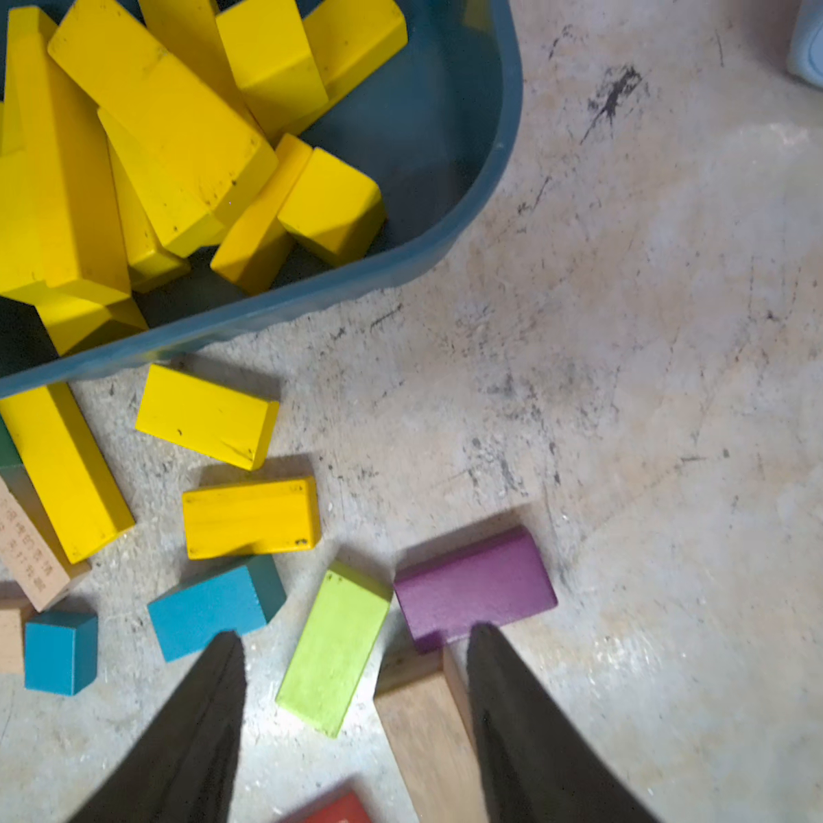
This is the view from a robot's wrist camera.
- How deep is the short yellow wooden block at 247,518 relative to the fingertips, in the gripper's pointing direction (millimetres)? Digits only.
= 97
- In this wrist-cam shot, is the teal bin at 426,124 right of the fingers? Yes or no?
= yes
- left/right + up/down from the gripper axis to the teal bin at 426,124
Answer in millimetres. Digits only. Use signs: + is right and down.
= [31, -100]
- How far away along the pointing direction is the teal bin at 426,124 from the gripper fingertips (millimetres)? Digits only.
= 169
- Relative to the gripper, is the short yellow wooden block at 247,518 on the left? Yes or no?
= yes
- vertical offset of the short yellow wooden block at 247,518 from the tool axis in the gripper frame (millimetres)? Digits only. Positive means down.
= 44
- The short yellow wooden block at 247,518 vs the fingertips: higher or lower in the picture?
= higher
